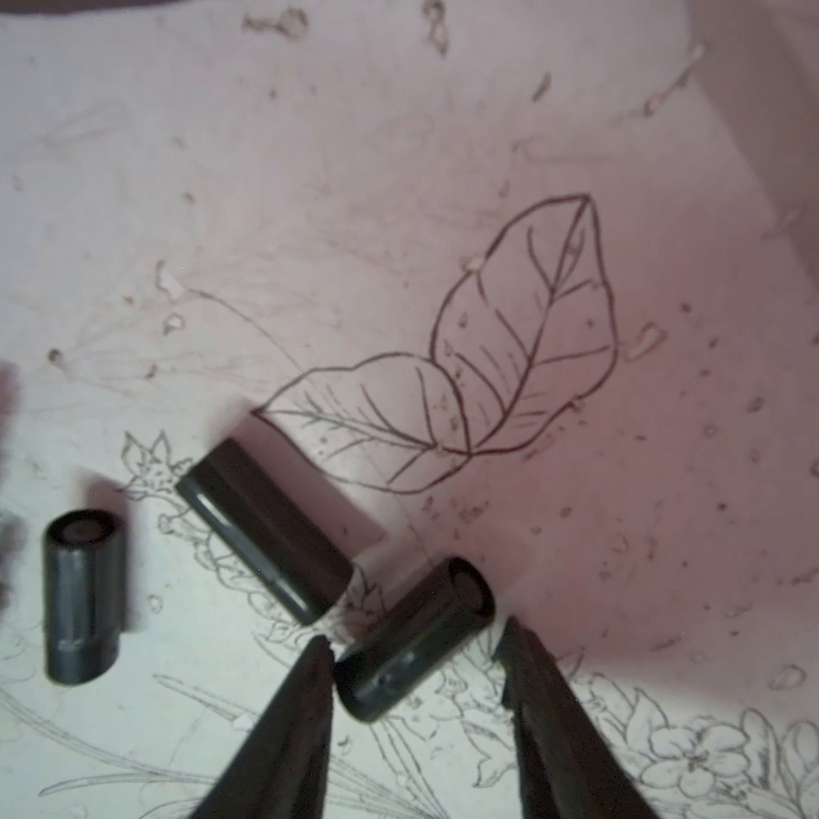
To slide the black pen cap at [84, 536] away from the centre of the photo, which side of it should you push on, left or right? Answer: right
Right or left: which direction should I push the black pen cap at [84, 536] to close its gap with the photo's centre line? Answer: right
